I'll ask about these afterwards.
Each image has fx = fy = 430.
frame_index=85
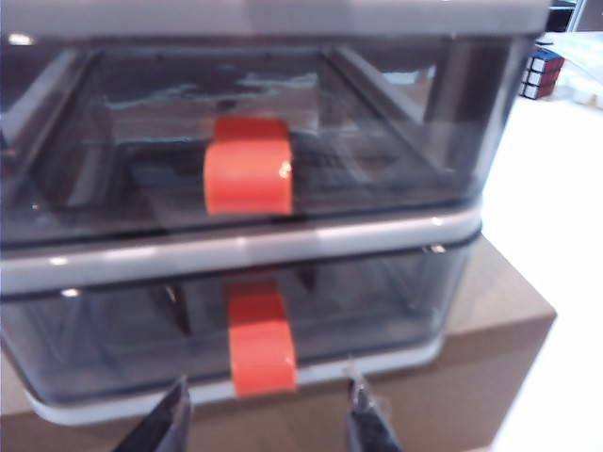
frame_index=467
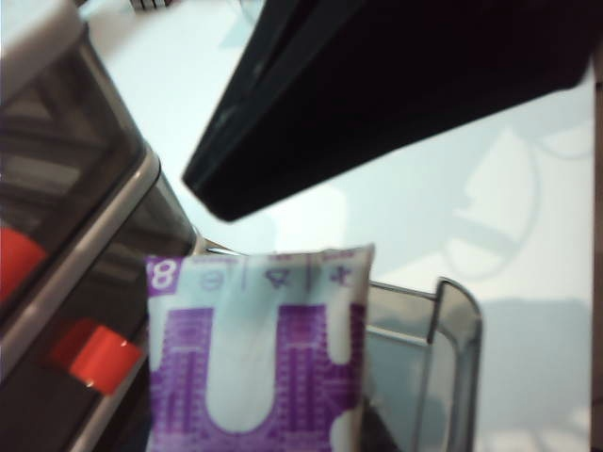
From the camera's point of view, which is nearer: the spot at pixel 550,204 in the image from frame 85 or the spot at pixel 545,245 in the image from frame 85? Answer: the spot at pixel 545,245 in the image from frame 85
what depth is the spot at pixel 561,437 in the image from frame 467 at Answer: 24.4 cm
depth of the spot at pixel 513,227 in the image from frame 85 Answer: 37.1 cm
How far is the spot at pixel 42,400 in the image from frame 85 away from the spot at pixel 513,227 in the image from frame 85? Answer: 35.7 cm
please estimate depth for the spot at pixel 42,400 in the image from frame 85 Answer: 12.7 cm
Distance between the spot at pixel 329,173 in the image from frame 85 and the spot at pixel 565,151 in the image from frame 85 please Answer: 49.1 cm
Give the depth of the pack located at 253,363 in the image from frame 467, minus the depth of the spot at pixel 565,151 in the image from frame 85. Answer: -42.8 cm
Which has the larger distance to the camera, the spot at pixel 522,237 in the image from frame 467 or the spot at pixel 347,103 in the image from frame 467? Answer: the spot at pixel 522,237 in the image from frame 467
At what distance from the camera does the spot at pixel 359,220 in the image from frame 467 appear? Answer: 35.8 cm
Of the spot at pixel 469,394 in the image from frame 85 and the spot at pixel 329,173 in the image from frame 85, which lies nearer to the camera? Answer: the spot at pixel 329,173 in the image from frame 85
